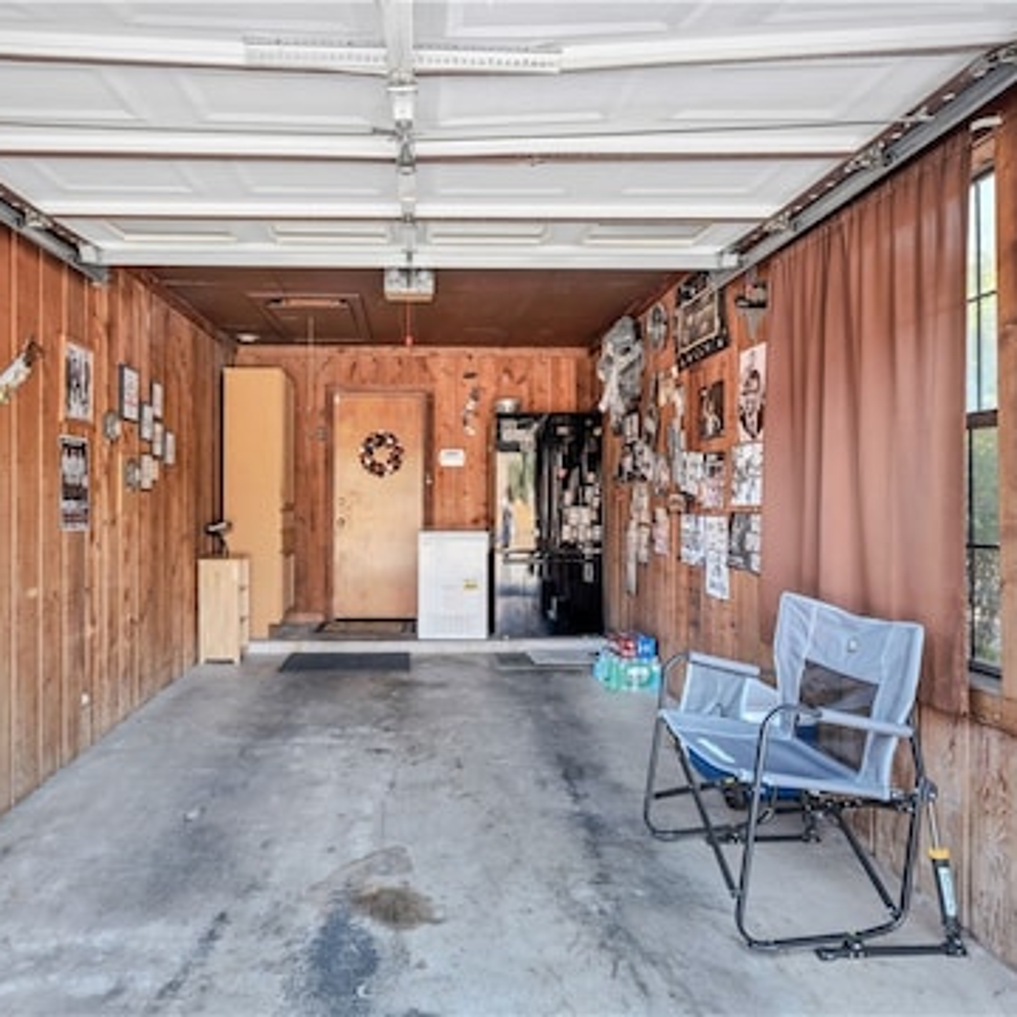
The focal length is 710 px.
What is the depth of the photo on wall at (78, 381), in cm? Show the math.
Opposite edges: (79, 344), (78, 421)
Actual size ≈ 36.0 cm
Apparent size = sqrt((79 - 78)^2 + (421 - 344)^2) = 77 px
Depth = focal length * actual size / apparent size = 710 * 36.0 / 77 = 331.9 cm
